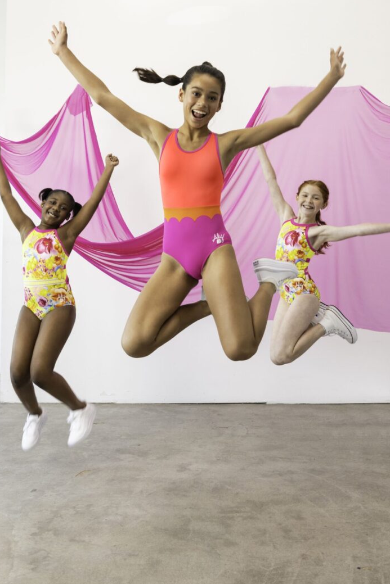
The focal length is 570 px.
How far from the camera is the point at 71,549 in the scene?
252 centimetres

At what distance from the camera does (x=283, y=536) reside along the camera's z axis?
103 inches

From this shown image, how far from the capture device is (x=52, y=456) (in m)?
3.74

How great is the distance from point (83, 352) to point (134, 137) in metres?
1.89

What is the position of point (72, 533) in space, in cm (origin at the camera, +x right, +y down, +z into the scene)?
(-58, 113, 267)

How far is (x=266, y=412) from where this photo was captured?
466 centimetres

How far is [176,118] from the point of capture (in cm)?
477

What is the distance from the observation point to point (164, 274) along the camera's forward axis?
2.91 m

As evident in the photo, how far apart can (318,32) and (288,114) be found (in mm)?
2388

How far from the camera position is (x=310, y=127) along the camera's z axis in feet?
15.7

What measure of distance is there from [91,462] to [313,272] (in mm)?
2374

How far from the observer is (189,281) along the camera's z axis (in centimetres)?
295

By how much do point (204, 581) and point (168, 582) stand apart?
0.14m

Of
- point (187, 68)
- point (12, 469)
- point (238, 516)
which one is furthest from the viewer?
point (187, 68)

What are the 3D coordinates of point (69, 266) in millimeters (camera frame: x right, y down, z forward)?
(-1080, -223, 4889)

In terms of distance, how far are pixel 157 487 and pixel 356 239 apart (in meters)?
2.75

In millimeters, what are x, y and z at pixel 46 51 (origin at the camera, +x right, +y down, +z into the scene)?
(-1266, -2060, 4846)

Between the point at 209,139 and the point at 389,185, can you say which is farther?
the point at 389,185

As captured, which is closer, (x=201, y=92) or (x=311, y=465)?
(x=201, y=92)

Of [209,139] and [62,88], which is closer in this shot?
[209,139]

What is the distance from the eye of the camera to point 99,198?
11.1 feet

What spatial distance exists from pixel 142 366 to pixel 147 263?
0.92m

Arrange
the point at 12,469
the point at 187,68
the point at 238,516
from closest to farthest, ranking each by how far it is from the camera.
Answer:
the point at 238,516
the point at 12,469
the point at 187,68
